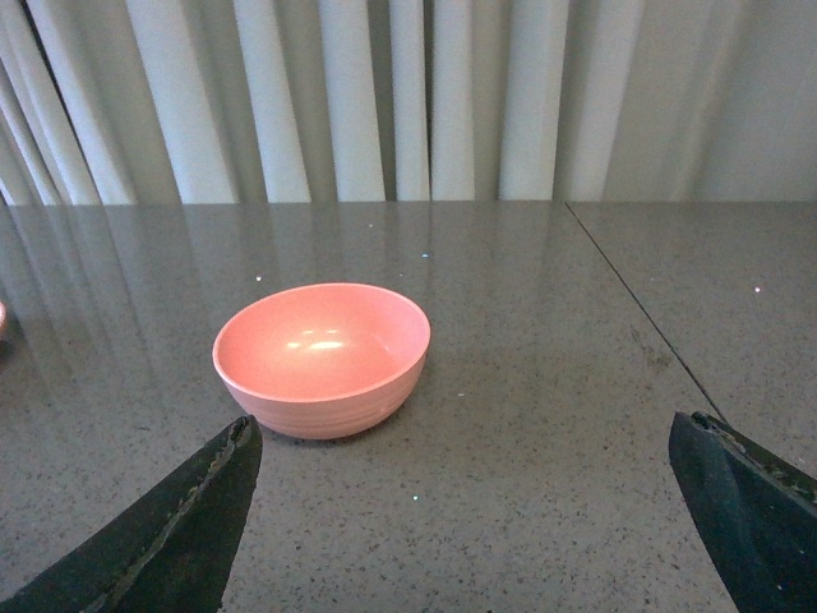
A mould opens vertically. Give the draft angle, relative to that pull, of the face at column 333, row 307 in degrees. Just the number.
12
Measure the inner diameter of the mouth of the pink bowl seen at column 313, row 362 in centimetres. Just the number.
13
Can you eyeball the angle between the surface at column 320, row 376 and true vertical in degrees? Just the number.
83
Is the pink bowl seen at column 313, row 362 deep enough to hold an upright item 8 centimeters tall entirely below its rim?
no
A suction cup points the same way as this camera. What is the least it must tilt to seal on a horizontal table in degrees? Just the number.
60
